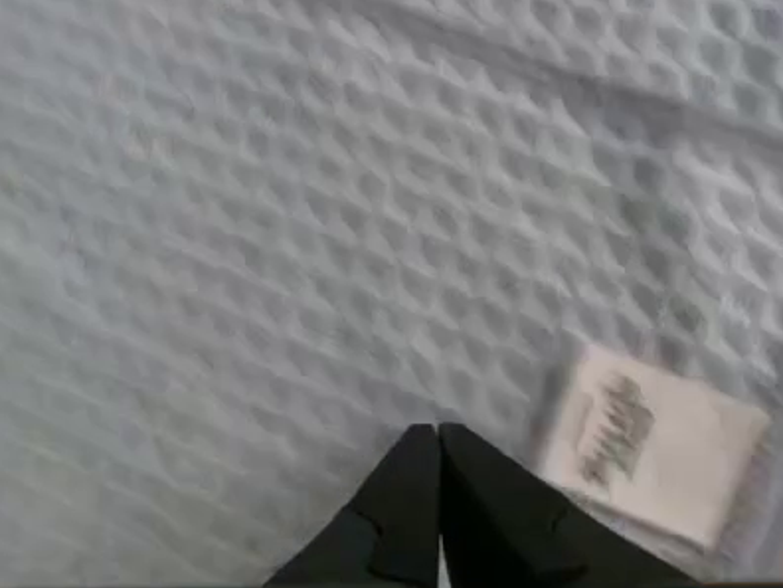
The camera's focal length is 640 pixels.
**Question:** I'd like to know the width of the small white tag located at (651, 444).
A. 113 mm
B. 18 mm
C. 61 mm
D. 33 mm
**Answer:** D

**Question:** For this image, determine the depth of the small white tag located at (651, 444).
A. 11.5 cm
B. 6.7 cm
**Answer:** A

